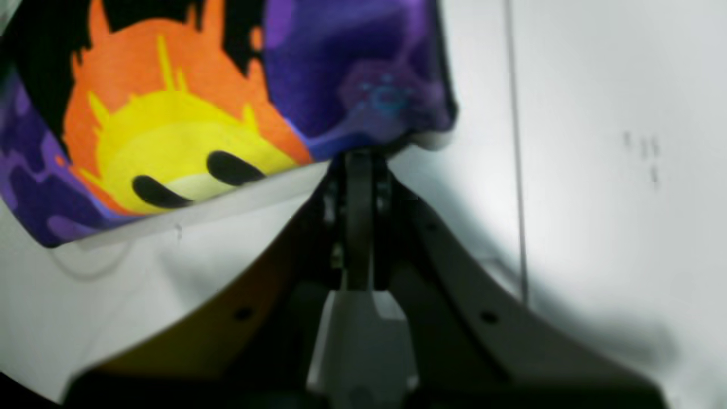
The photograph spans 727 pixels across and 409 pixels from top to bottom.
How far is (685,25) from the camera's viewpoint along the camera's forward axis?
90 millimetres

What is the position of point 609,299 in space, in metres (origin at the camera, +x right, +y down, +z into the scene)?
(0.080, 0.031, 0.101)

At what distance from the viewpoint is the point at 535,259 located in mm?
105

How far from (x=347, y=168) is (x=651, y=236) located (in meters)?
0.10

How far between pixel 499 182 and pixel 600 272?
0.04 meters

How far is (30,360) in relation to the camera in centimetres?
17.5

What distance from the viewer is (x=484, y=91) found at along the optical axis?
105mm

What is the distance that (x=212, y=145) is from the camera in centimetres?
10.1

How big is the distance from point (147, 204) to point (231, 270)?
0.137 ft

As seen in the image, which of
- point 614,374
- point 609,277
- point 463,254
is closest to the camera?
point 614,374

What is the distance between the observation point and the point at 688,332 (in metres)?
0.10

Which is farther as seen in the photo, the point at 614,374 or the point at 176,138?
the point at 176,138

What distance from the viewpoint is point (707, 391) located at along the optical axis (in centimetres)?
9.6

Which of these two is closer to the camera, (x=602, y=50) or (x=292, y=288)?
(x=292, y=288)

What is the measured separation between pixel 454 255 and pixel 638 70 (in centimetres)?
8.5

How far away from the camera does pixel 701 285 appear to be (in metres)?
0.09

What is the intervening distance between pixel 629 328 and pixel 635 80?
0.08 metres

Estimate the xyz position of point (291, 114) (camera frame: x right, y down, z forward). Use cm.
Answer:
(-2.2, -2.7, 9.2)

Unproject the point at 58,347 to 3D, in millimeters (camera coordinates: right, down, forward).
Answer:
(-169, 79, 169)

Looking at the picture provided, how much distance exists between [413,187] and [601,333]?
0.08 m

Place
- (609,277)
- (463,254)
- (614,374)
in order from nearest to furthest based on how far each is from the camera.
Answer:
(614,374) < (463,254) < (609,277)

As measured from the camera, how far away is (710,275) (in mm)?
93
